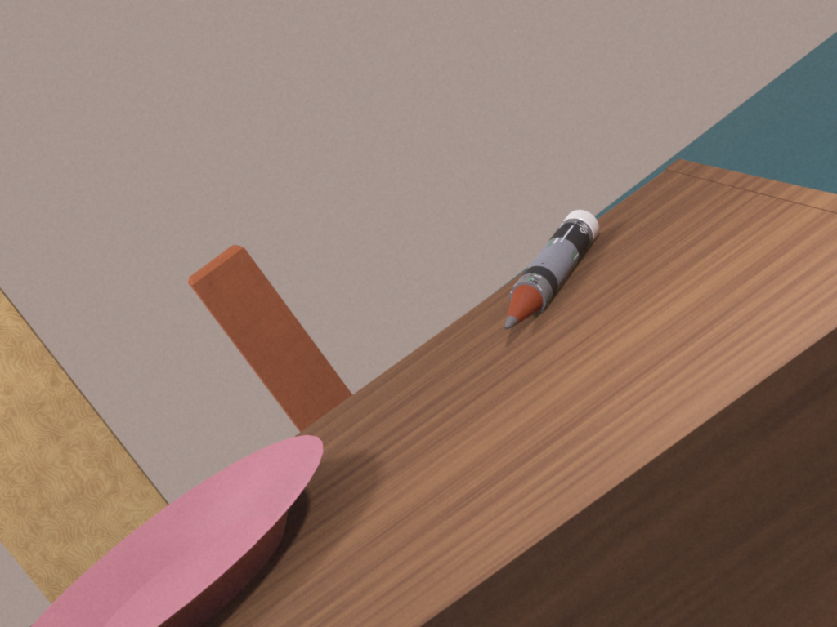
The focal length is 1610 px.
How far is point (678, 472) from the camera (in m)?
0.416
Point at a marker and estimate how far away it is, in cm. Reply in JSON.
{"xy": [552, 267], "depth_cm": 61.6}
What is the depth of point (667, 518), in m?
0.418
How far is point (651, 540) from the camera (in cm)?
41.8
